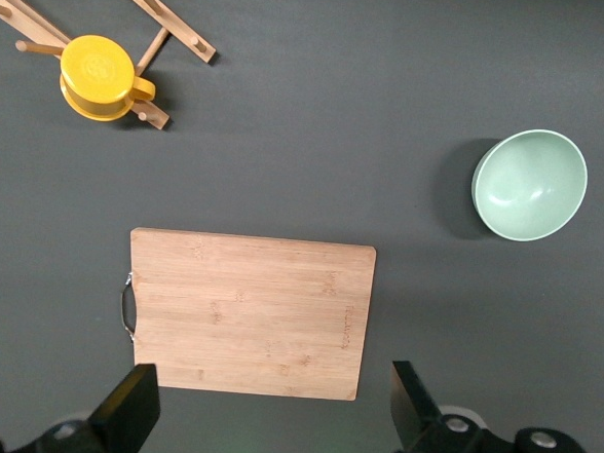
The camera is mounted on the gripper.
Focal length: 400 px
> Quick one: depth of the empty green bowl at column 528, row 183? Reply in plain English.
Seen from the camera, the empty green bowl at column 528, row 183 lies at a depth of 51.8 centimeters.
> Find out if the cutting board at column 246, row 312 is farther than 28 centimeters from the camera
Yes.
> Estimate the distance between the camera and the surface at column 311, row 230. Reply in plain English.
The image puts the surface at column 311, row 230 at a depth of 54.1 centimeters.
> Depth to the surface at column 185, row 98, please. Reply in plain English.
The distance from the camera to the surface at column 185, row 98 is 50.2 centimeters.
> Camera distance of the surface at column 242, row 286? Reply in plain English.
The depth of the surface at column 242, row 286 is 54.5 centimeters.
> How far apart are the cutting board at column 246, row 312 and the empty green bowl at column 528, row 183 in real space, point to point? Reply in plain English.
The 3D distance between the cutting board at column 246, row 312 and the empty green bowl at column 528, row 183 comes to 41.5 centimeters.
